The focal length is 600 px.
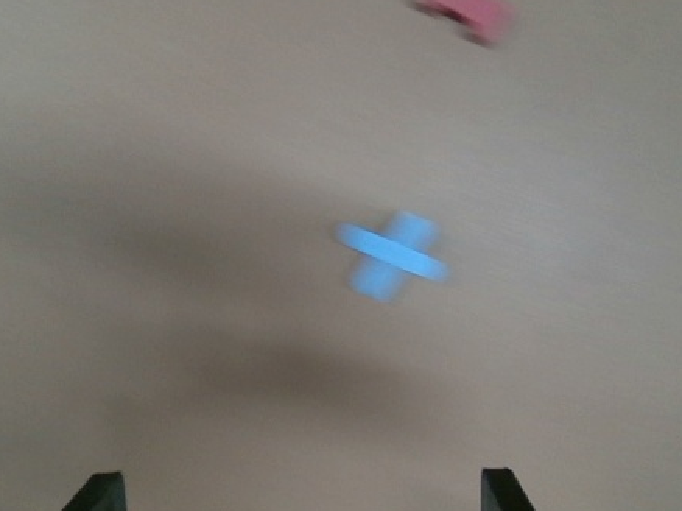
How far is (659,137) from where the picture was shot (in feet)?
0.771

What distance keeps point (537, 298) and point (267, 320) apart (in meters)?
0.110

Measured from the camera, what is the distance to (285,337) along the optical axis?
0.810 ft

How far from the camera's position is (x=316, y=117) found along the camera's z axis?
0.240 m

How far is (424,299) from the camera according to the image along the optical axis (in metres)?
0.243

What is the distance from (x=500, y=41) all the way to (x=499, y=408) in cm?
14.7

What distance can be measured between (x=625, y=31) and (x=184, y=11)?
0.173 metres

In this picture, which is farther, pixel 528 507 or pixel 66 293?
pixel 66 293

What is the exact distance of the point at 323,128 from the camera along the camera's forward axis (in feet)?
0.788

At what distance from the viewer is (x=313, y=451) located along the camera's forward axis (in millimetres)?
250

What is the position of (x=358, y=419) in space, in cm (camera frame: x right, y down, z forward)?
(0.7, 6.8, 24.8)

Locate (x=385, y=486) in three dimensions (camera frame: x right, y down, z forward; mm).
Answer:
(18, 96, 250)

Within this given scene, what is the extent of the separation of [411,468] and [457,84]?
156 mm

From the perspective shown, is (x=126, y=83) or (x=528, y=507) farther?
(x=126, y=83)

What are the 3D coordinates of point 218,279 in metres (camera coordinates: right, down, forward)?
(-0.050, 0.010, 0.246)

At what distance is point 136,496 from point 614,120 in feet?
0.818

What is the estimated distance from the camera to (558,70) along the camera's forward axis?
235 mm

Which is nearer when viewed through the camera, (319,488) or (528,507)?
(528,507)

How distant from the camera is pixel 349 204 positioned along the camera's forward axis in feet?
0.793

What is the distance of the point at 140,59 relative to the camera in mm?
241

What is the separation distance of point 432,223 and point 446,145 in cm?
3.1
